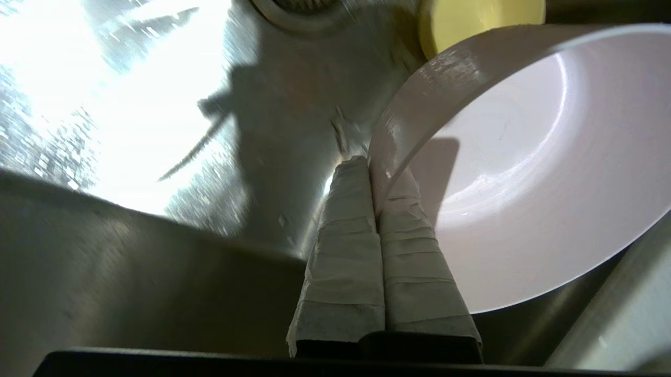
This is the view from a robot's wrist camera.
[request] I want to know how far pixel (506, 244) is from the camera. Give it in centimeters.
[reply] 20.0 cm
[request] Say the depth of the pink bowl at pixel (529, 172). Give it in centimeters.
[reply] 19.6 cm
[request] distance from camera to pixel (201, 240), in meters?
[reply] 0.341 m
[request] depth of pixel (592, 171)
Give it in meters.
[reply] 0.176 m
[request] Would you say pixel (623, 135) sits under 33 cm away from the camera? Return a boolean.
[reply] True
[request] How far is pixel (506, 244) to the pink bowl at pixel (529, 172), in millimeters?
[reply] 45 mm
